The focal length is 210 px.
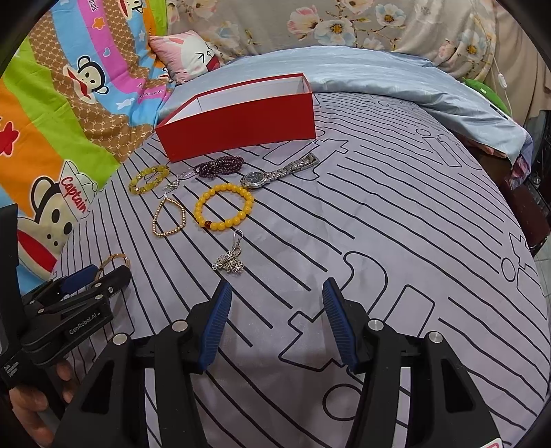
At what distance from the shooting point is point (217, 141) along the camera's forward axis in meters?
0.271

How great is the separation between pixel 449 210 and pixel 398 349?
0.565ft

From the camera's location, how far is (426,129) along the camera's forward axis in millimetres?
256

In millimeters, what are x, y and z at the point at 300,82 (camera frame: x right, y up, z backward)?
(47, 291, -341)

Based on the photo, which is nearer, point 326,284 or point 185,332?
point 185,332

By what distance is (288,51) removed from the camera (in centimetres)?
83.2

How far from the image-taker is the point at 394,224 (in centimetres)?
16.2

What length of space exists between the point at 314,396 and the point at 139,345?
0.322 feet

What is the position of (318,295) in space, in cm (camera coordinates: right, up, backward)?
(2.8, -4.3, -13.9)

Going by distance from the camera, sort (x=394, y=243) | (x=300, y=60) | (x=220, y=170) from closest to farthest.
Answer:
(x=394, y=243) < (x=220, y=170) < (x=300, y=60)

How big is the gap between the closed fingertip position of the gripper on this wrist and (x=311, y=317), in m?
0.028

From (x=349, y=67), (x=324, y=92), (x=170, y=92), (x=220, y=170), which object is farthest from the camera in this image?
(x=170, y=92)

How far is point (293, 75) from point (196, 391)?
1.554 feet

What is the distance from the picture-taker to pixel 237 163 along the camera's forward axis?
249 mm

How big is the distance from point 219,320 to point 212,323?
11 millimetres

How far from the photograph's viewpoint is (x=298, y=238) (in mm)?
172

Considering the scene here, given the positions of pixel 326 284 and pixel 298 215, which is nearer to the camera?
pixel 326 284

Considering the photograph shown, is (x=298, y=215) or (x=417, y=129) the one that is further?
(x=417, y=129)

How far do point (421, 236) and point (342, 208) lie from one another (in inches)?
2.97

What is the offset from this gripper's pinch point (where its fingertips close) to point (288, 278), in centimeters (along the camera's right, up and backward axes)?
(0.7, 0.3, -2.2)

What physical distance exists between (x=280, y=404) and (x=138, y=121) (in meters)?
0.674

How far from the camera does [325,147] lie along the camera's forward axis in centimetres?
24.9

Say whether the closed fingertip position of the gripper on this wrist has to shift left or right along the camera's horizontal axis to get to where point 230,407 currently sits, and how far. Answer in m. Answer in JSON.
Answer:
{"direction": "left", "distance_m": 0.030}

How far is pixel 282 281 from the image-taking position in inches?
5.93

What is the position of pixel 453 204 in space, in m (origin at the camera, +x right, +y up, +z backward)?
(0.180, 0.028, -0.161)

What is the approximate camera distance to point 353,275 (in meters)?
0.143

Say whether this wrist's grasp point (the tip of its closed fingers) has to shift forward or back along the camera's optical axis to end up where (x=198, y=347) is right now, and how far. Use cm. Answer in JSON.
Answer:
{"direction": "back", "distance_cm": 6.1}
